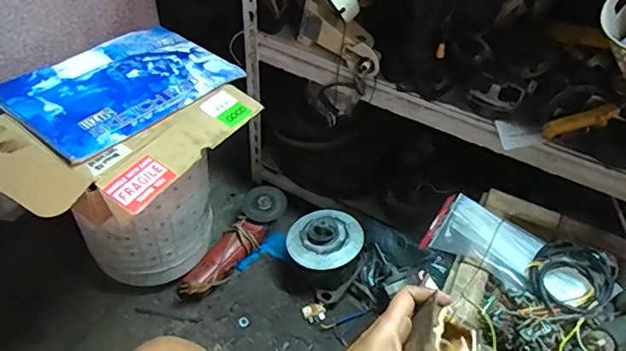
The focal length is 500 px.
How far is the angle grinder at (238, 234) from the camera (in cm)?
107.5
